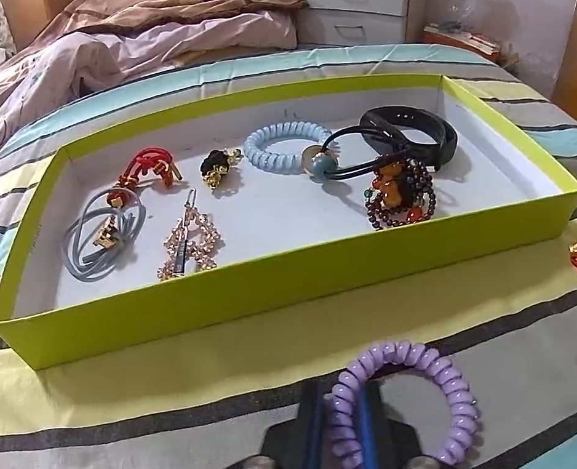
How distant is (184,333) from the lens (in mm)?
144

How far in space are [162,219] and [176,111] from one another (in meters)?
0.08

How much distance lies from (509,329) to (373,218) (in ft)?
0.26

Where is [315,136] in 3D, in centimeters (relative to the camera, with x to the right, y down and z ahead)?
(1.6, -6.2, 23.5)

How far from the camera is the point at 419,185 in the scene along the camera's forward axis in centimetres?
17.0

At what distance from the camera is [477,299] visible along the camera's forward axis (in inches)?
5.65

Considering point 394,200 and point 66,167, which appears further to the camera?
point 66,167

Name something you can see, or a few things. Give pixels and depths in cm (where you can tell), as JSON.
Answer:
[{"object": "purple coil hair tie", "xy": [409, 393]}, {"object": "lime-green tray", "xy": [250, 295], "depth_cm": 13.5}, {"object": "black bangle", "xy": [413, 135]}, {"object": "blue coil hair tie", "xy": [280, 148]}, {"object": "pink clip", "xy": [191, 245], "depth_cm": 17.3}, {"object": "grey cord", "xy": [105, 236]}]

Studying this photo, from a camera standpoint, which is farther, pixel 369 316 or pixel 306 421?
pixel 369 316

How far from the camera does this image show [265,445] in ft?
0.28

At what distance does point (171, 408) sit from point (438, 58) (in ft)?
1.40

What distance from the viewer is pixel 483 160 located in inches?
8.63

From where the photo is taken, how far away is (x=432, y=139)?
9.36 inches

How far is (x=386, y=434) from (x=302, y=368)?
0.168 feet

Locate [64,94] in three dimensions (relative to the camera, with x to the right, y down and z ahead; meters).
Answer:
(-0.449, -0.292, 0.622)

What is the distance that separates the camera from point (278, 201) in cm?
19.5

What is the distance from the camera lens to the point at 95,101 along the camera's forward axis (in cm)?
35.7

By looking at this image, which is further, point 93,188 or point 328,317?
point 93,188
